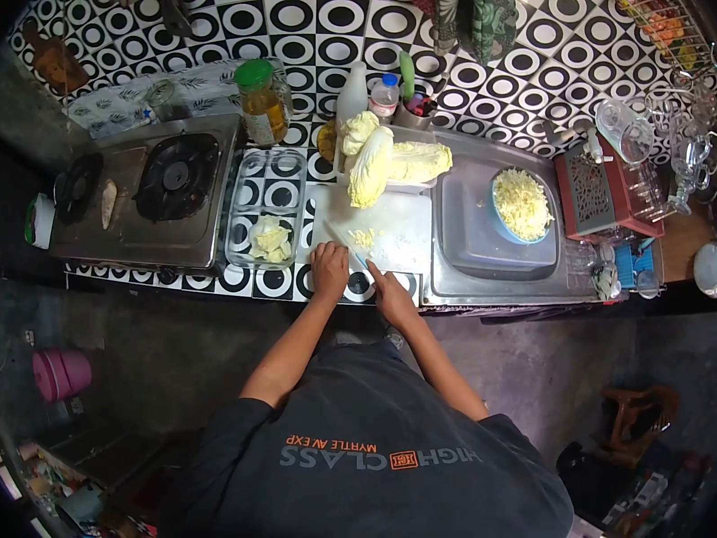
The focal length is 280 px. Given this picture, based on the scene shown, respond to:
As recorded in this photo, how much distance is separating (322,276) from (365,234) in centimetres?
15.5

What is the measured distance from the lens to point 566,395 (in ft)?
5.153

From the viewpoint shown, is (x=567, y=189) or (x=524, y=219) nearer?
(x=524, y=219)

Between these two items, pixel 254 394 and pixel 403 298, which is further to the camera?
pixel 403 298

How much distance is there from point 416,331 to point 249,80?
1.961 ft

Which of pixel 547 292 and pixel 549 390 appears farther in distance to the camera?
pixel 549 390

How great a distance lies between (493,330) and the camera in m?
1.586

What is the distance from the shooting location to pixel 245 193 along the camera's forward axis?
2.041 feet

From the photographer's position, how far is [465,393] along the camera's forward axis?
1.366ft

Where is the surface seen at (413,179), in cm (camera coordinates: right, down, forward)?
(12.0, -19.6, 57.8)

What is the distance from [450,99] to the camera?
58.4cm

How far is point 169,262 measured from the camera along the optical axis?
514mm

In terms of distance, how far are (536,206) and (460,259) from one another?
0.815ft

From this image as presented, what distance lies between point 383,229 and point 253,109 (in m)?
0.444

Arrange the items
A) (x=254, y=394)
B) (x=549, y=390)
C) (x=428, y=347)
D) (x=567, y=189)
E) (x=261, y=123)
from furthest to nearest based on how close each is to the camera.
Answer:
1. (x=549, y=390)
2. (x=567, y=189)
3. (x=261, y=123)
4. (x=428, y=347)
5. (x=254, y=394)

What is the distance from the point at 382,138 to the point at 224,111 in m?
0.480

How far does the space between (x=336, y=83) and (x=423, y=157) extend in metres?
0.290

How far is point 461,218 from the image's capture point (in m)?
0.682

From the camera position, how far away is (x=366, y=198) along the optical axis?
53.4cm

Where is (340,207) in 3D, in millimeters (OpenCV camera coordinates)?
(-46, -151, 669)

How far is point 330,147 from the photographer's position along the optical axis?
67.5cm

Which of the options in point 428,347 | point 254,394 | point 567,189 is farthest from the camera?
point 567,189

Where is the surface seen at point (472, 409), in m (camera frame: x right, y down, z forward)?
(0.191, 0.241, 0.395)
